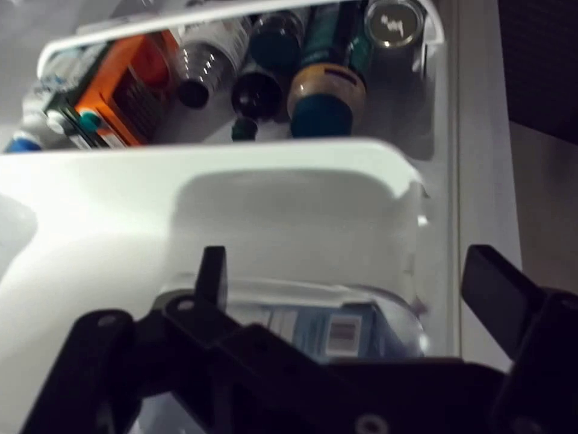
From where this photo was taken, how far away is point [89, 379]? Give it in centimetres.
8.6 centimetres
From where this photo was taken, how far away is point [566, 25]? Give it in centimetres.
111.4 centimetres
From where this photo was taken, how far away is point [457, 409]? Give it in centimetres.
8.6 centimetres
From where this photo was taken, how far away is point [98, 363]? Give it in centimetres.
9.1 centimetres
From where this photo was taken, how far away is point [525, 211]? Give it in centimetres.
120.1 centimetres
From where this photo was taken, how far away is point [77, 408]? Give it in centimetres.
7.9 centimetres
